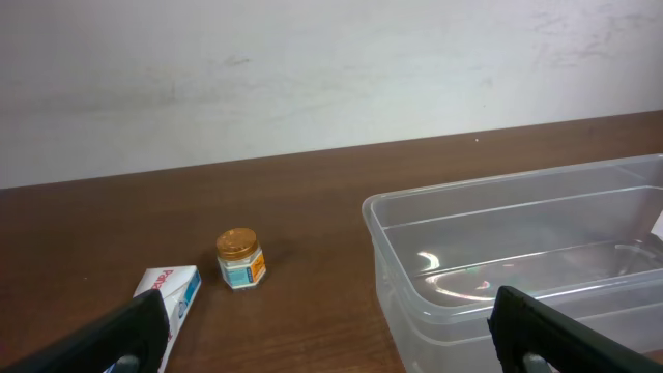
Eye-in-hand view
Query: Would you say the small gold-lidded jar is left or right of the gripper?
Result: Pretty sure it's left.
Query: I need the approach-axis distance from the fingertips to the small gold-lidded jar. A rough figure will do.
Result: The small gold-lidded jar: 18cm.
